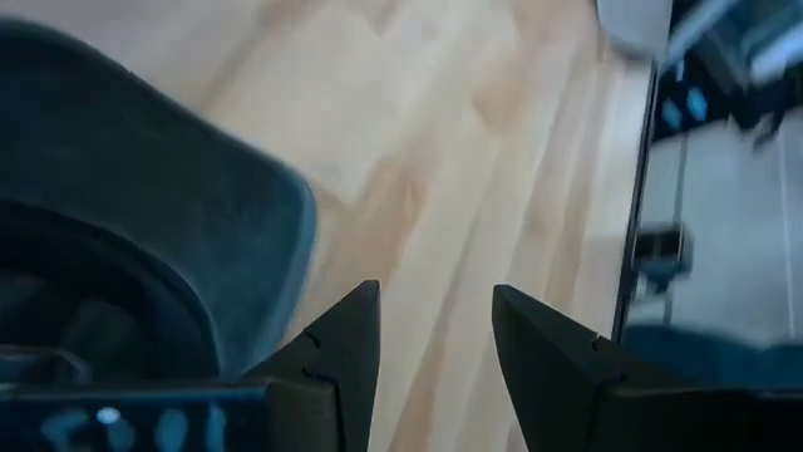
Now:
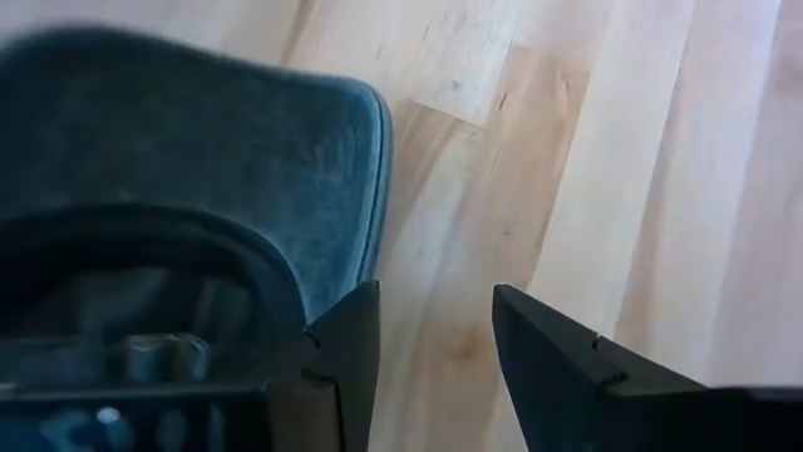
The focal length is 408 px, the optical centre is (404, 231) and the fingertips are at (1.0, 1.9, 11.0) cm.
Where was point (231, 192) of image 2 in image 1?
[151, 226]
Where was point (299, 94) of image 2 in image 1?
[235, 159]
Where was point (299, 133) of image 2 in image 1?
[227, 191]
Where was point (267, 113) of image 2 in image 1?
[202, 164]
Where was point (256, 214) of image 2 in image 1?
[173, 251]
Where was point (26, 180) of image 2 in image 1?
out of view
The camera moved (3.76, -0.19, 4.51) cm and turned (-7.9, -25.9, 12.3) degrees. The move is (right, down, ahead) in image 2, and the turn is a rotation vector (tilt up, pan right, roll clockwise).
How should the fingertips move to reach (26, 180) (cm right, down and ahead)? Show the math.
In image 1: out of view, so can't triangulate
Depth ≈ 14.2 cm
Right of the camera = (x - centre x) × depth / focal length = (26 - 404) × 14.2 / 408 = -13.2 cm
Down from the camera = (y - centre y) × depth / focal length = (180 - 231) × 14.2 / 408 = -1.8 cm
From the fingertips = (right, down, depth) - fingertips = (-13.2, -1.8, 14.2) - (1.0, 1.9, 11.0) = (-14.2, -3.7, 3.2) cm
Between the fingers? no
